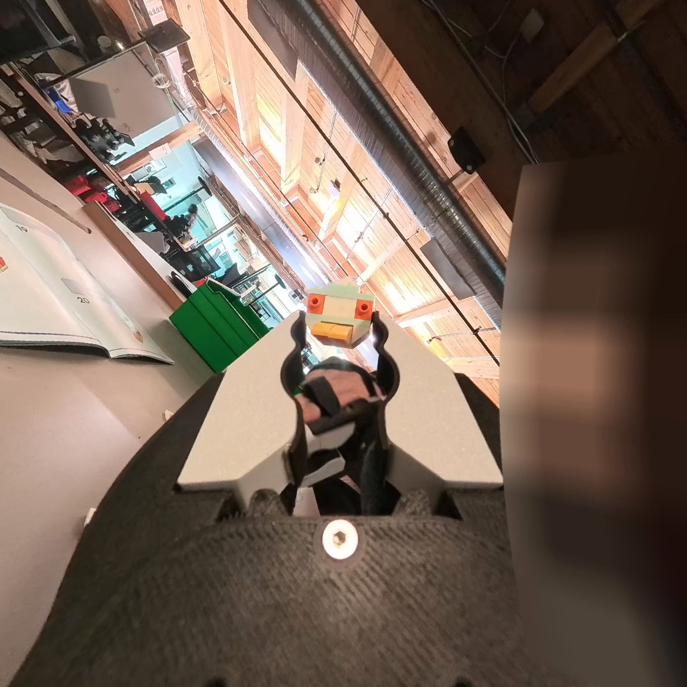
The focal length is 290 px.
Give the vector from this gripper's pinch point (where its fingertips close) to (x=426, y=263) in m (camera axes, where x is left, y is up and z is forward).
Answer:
(-1.248, 1.195, 4.192)

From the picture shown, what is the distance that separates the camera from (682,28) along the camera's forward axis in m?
1.495

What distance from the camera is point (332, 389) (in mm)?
237

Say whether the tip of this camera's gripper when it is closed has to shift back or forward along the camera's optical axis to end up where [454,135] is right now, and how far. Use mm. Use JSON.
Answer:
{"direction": "forward", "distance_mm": 2003}

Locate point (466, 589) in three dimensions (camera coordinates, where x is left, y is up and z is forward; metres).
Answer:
(-0.019, -0.038, 0.045)

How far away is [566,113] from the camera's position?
6.689 feet

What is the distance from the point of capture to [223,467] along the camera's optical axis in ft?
0.216

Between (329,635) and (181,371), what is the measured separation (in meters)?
0.390

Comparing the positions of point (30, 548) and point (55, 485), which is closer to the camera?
point (30, 548)

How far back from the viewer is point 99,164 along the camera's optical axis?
2.423 m

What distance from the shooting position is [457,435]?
0.073 meters

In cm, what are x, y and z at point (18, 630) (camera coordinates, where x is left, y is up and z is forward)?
(9.3, -8.2, 8.3)

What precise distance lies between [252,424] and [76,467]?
0.413 ft

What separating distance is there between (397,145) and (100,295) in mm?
2728

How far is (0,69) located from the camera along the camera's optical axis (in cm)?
161.5

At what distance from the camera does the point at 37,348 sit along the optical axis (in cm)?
17.4

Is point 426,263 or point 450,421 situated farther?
point 426,263

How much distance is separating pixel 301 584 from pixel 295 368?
0.064 m

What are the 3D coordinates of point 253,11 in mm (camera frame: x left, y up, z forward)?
(809, 2970, 2582)

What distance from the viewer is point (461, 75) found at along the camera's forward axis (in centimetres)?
204.9

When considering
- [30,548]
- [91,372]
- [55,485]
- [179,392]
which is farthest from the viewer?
[179,392]

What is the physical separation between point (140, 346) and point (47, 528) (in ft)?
0.698

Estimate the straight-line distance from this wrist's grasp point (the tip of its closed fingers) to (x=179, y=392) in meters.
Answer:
0.250

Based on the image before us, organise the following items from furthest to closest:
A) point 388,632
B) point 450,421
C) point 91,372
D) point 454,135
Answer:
point 454,135 → point 91,372 → point 450,421 → point 388,632

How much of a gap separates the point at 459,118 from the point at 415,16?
2.358 ft

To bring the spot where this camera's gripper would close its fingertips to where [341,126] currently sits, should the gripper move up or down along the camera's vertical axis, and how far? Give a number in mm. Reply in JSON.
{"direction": "up", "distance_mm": 2980}
